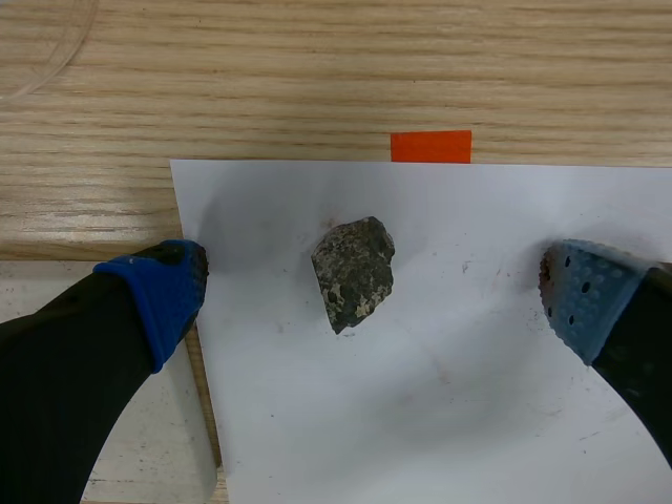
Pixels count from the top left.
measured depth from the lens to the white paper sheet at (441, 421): 148 mm
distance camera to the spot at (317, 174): 110 mm
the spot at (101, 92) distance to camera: 103 mm
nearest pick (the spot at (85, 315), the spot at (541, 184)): the spot at (85, 315)
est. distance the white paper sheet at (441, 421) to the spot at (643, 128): 109 mm
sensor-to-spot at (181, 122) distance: 106 mm
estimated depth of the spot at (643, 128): 101 mm
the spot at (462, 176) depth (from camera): 109 mm
